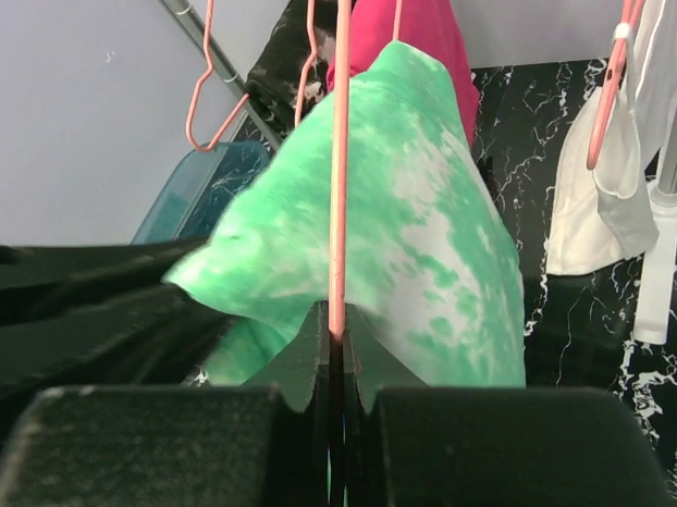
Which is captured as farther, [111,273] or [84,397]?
[111,273]

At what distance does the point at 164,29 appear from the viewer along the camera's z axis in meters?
0.91

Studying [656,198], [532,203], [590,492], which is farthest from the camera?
[532,203]

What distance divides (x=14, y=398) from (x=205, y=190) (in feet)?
2.90

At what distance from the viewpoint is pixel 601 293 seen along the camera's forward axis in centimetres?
50.9

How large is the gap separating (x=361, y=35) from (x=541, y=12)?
1.396ft

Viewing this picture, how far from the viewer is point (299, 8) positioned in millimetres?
466

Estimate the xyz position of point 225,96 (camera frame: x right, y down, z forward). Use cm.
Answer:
(-28.5, -39.7, 107.8)

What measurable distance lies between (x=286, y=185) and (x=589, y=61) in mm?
737

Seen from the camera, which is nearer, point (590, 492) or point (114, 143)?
point (590, 492)

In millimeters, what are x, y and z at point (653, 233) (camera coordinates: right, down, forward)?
(327, -21, 434)

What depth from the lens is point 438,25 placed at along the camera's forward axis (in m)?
0.44

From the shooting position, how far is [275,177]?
15.3 cm

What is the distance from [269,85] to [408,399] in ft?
1.43

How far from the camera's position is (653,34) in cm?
34.1

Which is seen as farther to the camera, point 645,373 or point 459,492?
point 645,373

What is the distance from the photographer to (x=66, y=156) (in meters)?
0.80

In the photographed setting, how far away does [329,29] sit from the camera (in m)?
0.47

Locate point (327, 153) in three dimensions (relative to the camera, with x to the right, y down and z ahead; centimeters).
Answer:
(-0.4, -3.8, 16.5)

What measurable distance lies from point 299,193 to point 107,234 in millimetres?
875

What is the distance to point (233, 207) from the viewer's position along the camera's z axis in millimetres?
144

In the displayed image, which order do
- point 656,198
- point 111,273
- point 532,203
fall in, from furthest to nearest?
point 532,203 > point 656,198 > point 111,273

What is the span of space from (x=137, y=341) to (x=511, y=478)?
11.6 centimetres
